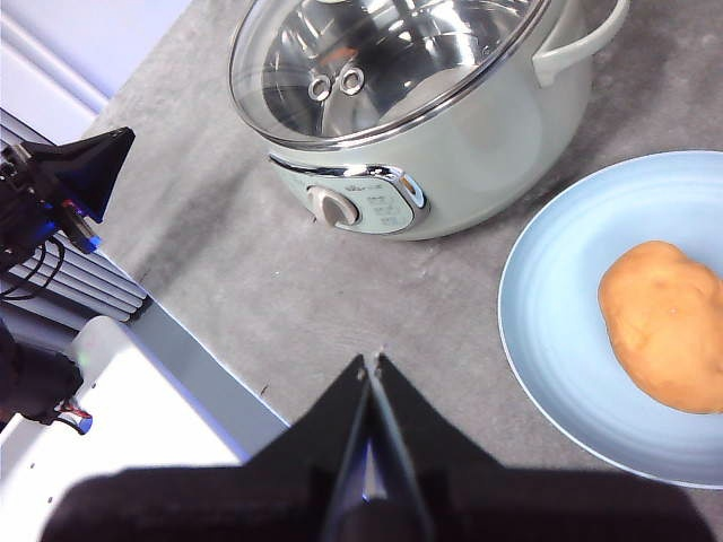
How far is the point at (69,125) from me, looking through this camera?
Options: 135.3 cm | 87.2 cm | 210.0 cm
135.3 cm
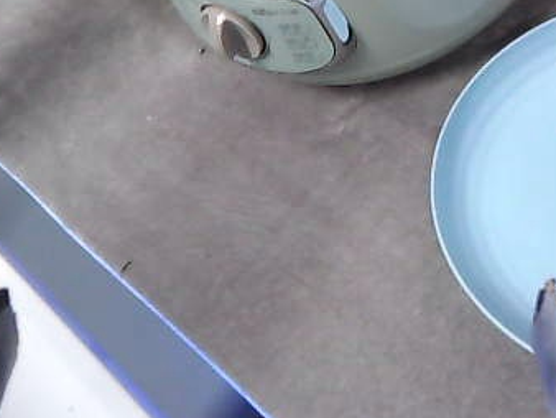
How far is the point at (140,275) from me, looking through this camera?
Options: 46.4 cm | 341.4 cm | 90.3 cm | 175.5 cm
46.4 cm
